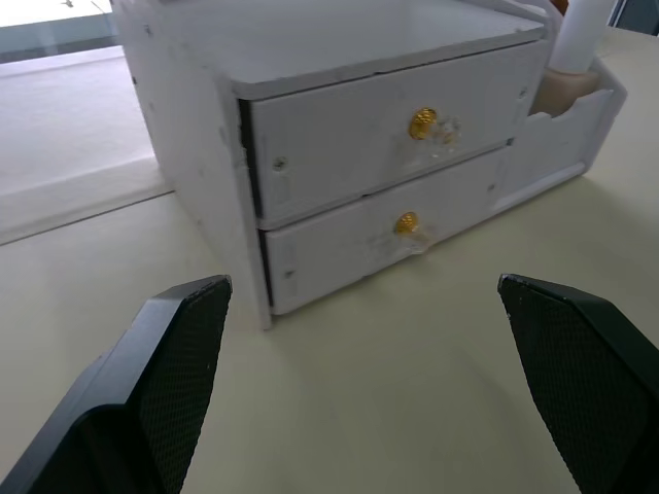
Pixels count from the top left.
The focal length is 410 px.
How far into the scene is point <378, 275>, counting from the camera (cm)? Return JSON. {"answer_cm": 23.6}
Can you see whether point <136, 212> or the gold knob located at <422, 122> is farther from the camera? Return JSON. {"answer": "point <136, 212>"}
Verify: point <460, 153> has smaller depth from the camera than point <406, 106>. Return JSON. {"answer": false}
Point <358, 202> — depth (cm)? Return JSON. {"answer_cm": 18.8}
Estimate the distance from the camera to point <277, 304>. [cm] Return JSON. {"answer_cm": 19.8}
